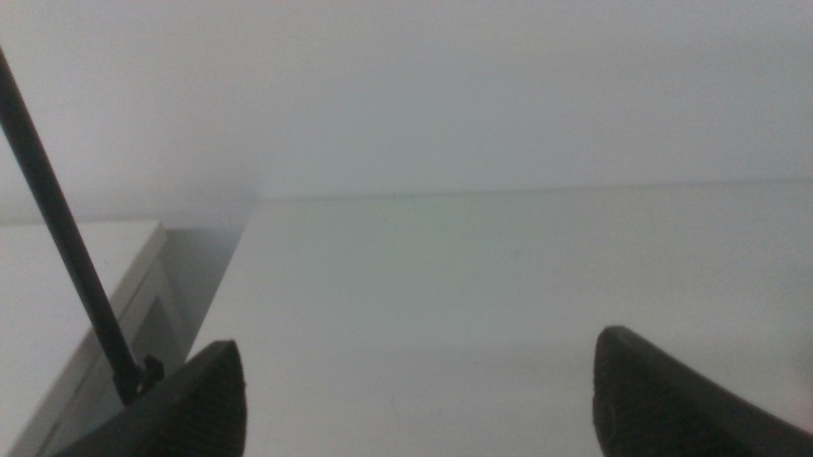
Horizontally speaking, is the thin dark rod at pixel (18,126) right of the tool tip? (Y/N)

N

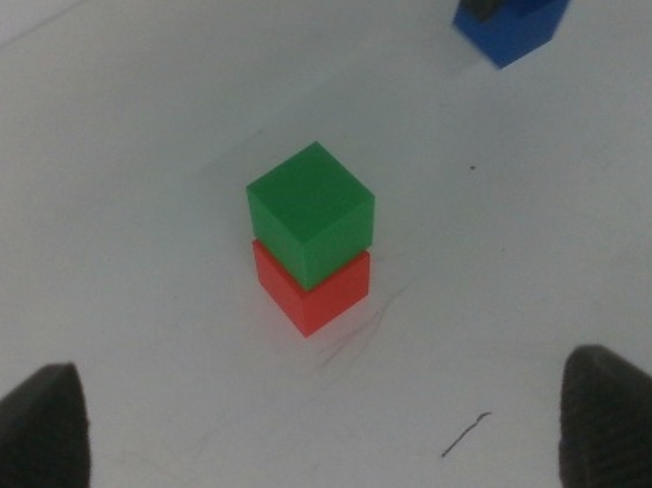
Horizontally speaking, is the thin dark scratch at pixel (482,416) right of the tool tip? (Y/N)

Y

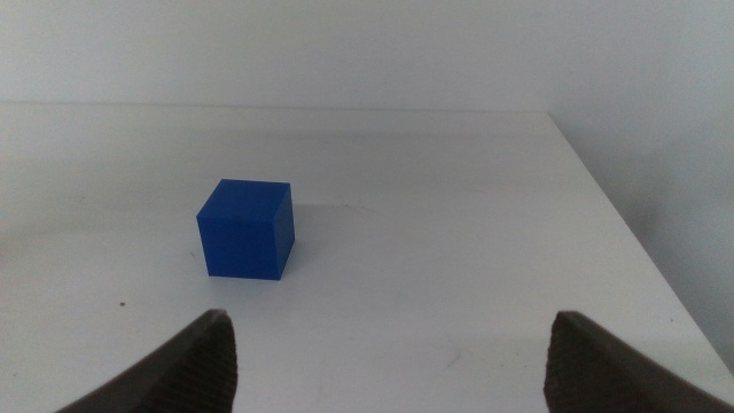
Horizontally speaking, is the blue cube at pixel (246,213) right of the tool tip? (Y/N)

N

